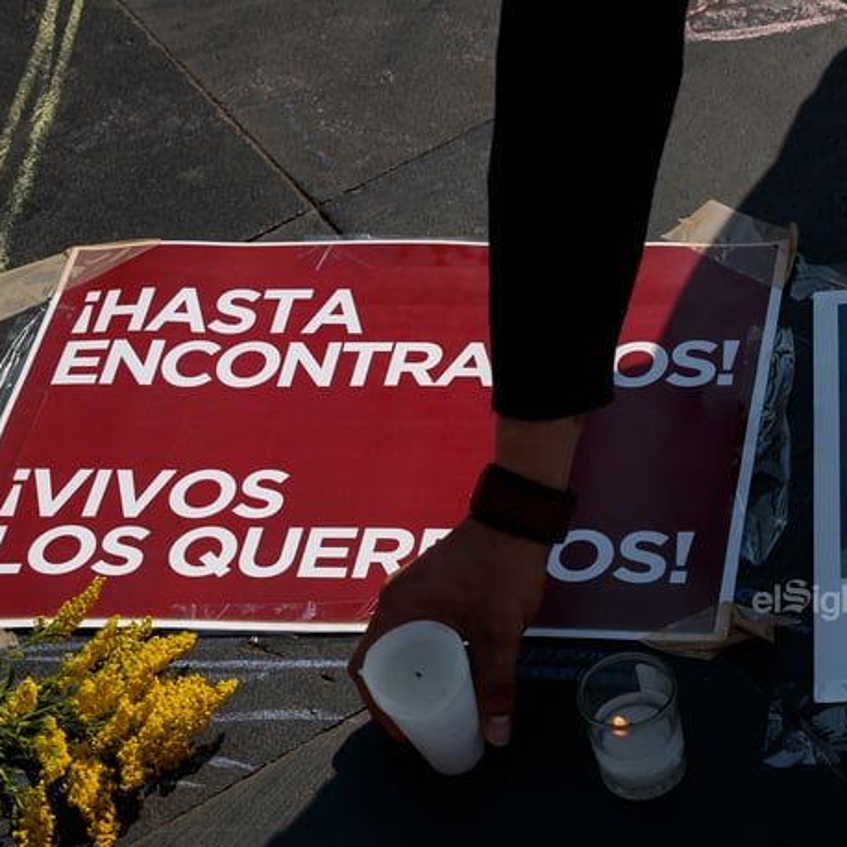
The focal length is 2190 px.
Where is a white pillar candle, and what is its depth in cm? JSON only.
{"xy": [428, 692], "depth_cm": 104.2}
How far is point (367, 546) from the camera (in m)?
1.17
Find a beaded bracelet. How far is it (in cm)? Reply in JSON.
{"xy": [522, 505], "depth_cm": 105.3}
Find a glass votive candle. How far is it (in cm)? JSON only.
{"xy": [633, 724], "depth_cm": 103.9}
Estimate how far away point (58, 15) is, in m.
1.54
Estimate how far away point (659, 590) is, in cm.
114.2
